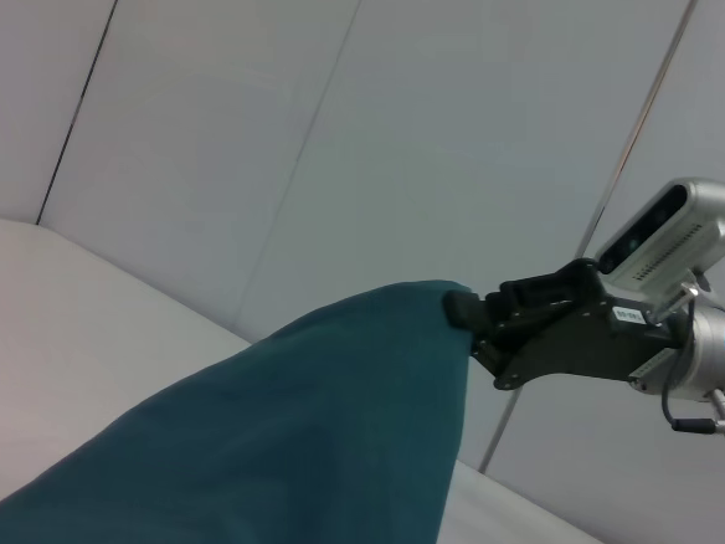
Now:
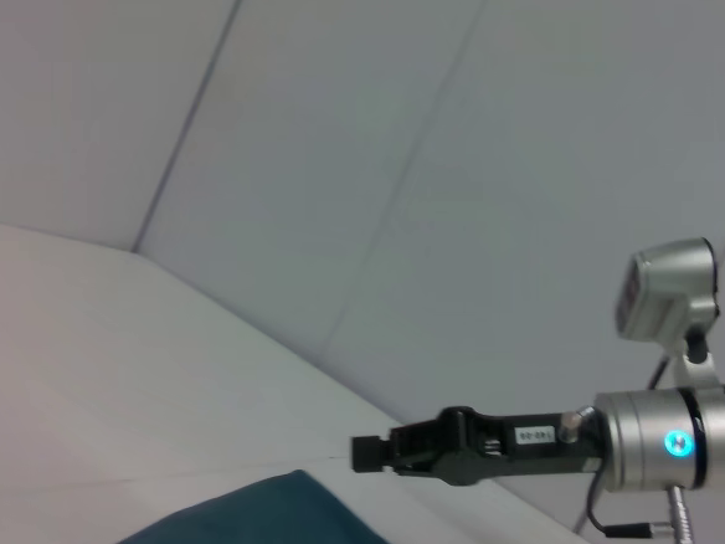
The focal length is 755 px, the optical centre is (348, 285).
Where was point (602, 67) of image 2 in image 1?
[492, 29]
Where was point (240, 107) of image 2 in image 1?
[140, 72]
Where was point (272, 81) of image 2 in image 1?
[172, 45]
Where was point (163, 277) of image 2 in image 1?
[69, 248]
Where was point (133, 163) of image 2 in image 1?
[31, 132]
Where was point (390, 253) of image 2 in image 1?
[298, 216]
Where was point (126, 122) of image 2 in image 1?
[20, 89]
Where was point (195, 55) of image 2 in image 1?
[91, 19]
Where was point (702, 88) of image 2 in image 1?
[583, 48]
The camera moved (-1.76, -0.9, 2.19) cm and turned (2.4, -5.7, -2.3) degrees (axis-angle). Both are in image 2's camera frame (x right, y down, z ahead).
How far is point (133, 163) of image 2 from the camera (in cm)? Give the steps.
Match in image 1: (31, 132)
Lens distortion: small
With the camera's turn undone = (31, 132) rotated by (-2.4, 5.7, 2.3) degrees = (124, 159)
Shift in x = 124 - 133 = -9 px, too small to triangulate
Depth: about 111.7 cm
